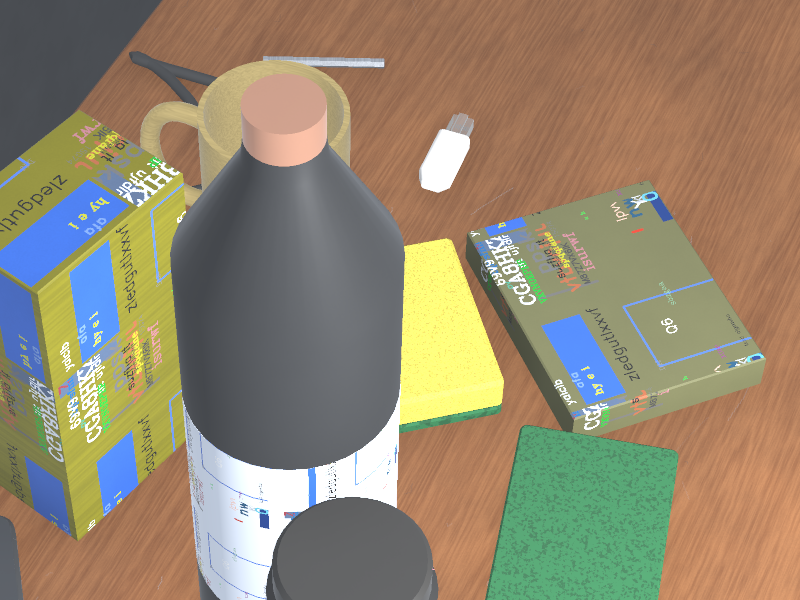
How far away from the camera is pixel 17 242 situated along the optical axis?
0.889 m

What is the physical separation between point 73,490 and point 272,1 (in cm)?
38.1

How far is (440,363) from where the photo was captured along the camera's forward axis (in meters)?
1.048

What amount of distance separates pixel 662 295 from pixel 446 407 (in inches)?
5.03

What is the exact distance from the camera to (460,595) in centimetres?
99.3

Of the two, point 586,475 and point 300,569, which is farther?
point 586,475

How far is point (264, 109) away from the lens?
754 mm

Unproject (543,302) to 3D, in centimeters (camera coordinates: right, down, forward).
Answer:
(7.1, 0.1, 108.0)

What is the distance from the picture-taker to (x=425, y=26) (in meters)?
1.239

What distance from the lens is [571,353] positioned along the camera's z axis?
1.060 metres

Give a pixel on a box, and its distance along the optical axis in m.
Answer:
[87,322], 0.915 m

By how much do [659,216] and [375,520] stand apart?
0.337 metres

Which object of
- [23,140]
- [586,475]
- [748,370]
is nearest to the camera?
[586,475]

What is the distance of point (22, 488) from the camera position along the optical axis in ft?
3.316

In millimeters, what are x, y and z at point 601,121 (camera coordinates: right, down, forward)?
(110, -98, 1193)

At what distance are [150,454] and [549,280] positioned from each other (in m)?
0.220

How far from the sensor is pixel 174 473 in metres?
1.034

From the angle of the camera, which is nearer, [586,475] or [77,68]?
[586,475]
